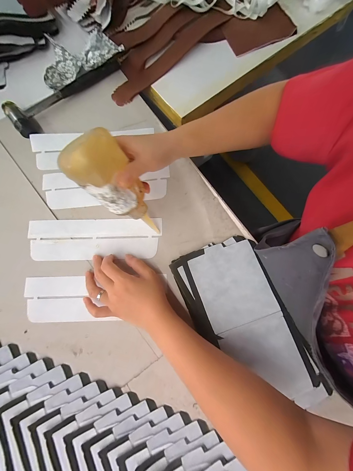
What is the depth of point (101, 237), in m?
0.30
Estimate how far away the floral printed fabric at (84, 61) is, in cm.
33.1
